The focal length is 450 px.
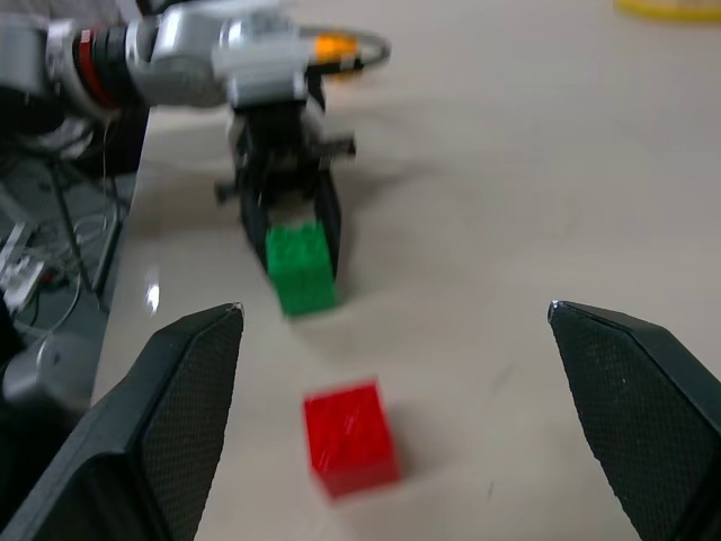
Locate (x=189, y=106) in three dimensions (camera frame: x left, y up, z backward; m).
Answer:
(0.120, 0.120, -0.323)

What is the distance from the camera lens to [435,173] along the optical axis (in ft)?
1.042

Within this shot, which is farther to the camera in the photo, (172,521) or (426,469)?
(426,469)

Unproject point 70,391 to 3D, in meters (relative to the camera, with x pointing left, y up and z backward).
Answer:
(0.242, -0.103, -0.376)

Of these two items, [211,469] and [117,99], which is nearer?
[211,469]

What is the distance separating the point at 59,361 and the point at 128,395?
1.300 ft

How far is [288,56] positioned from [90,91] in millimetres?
182

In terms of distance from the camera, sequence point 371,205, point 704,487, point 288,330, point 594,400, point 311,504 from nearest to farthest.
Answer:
point 704,487 < point 594,400 < point 311,504 < point 288,330 < point 371,205

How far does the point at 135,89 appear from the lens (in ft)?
1.036

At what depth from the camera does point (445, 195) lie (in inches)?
11.75

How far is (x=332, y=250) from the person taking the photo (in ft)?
0.826

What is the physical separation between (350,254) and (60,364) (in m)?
0.290

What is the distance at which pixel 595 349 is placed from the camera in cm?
8.3

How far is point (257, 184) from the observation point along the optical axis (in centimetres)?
27.1

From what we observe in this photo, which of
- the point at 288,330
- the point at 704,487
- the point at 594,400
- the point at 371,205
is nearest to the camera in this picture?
the point at 704,487

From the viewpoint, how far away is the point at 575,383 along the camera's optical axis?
0.092 m

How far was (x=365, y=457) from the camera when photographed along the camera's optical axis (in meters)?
0.148

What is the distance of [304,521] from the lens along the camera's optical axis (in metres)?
0.171

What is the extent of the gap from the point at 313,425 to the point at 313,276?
0.276 ft

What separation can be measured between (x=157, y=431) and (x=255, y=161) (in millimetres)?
220

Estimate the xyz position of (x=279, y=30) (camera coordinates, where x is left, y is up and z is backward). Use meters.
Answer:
(0.049, 0.157, -0.290)

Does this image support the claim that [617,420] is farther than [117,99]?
No
